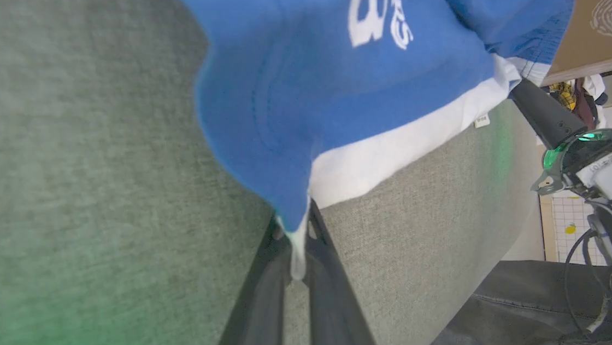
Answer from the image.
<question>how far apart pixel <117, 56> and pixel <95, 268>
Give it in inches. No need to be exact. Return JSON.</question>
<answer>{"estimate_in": 2}</answer>
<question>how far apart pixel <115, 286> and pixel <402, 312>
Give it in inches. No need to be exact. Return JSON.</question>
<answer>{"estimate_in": 6}</answer>
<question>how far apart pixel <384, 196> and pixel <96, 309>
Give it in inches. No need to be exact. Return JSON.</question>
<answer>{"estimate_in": 5}</answer>
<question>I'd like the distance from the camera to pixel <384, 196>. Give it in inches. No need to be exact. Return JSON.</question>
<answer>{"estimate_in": 6}</answer>
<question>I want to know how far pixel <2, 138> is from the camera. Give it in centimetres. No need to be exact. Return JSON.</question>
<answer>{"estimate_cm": 5}</answer>
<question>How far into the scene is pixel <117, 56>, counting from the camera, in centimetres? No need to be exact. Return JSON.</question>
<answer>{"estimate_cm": 6}</answer>
